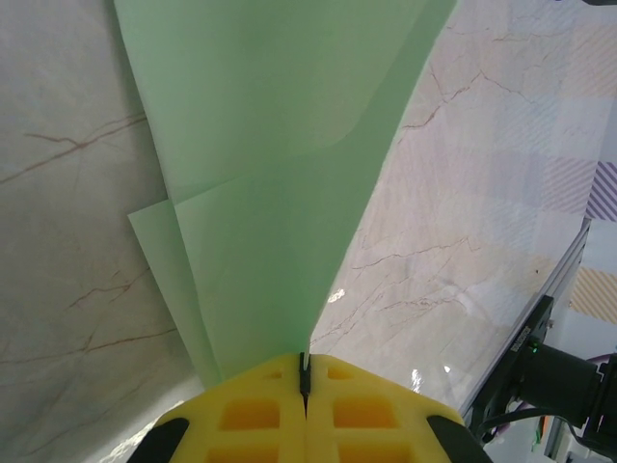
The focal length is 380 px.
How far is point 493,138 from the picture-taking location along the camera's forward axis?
202 mm

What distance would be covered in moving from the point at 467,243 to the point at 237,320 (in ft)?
0.532

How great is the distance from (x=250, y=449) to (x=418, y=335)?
0.158 metres

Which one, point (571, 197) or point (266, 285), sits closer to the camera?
point (266, 285)

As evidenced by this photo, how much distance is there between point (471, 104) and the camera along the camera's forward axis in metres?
0.172

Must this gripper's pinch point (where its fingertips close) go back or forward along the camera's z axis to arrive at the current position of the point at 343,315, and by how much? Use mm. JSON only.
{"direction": "forward", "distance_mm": 47}

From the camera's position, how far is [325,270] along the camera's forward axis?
0.118 metres

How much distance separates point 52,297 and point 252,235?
42 mm

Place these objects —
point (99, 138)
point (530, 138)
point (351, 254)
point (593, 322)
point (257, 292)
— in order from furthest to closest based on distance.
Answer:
point (593, 322) → point (530, 138) → point (351, 254) → point (257, 292) → point (99, 138)

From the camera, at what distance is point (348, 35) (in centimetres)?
10.0

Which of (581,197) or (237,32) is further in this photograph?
(581,197)

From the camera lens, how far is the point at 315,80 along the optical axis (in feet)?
0.315

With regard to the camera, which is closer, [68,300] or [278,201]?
[68,300]

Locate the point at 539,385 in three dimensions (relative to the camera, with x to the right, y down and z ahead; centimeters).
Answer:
(22.5, 14.5, 35.6)

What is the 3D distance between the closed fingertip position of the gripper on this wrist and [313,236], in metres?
0.038

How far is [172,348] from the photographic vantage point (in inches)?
3.51

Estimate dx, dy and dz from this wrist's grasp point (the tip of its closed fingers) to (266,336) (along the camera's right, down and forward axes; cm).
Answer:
(-1.0, -0.8, 0.5)

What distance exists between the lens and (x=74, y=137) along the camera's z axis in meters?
0.064

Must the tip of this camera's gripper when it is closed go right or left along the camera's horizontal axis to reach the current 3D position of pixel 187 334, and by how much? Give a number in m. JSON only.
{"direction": "left", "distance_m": 0.028}

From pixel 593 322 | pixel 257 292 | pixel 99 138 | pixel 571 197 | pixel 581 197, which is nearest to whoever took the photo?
pixel 99 138

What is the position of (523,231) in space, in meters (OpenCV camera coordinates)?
(0.176, -0.001, 0.299)

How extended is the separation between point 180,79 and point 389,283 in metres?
0.117

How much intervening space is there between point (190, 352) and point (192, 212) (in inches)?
1.39

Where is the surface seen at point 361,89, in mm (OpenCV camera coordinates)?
(17, -42, 110)

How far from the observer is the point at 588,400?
0.331 m

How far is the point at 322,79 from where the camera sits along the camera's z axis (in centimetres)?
9.8
